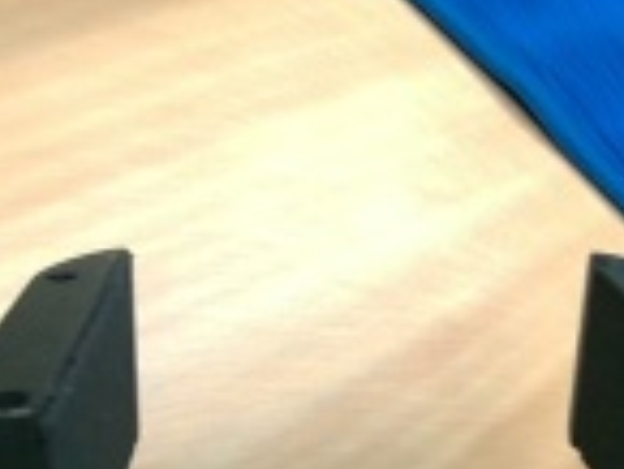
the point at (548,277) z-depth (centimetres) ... 16
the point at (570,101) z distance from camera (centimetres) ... 18
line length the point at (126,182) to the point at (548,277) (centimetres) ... 7
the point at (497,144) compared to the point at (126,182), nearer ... point at (126,182)
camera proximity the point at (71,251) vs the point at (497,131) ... point at (71,251)
